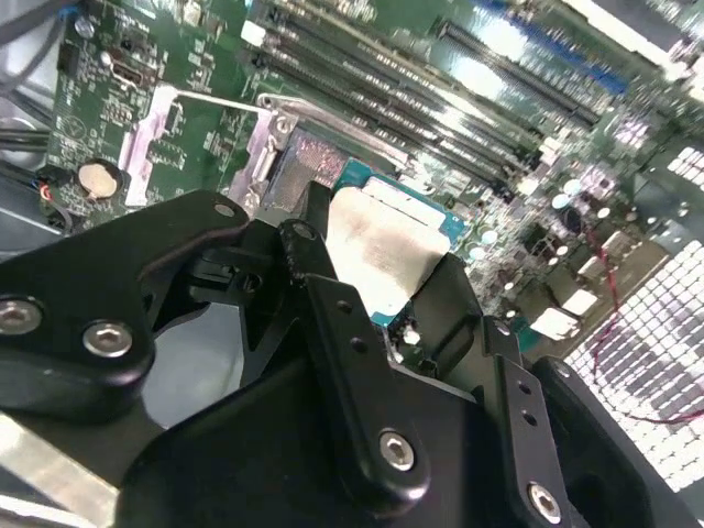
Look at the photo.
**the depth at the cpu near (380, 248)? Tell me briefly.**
14.1 centimeters, roughly.

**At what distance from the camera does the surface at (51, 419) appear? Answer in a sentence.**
The camera is 5.7 centimeters from the surface at (51, 419).

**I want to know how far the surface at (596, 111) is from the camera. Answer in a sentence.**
Its depth is about 21.6 centimeters.

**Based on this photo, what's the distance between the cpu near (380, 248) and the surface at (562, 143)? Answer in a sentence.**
It comes to 14.3 centimeters.

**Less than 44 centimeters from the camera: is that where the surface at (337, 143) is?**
Yes.

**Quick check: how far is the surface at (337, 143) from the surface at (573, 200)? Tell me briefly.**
Looks like 13.3 centimeters.

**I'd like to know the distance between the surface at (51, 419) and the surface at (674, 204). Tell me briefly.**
approx 27.2 centimeters

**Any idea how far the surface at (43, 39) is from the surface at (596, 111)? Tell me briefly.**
27.9 centimeters

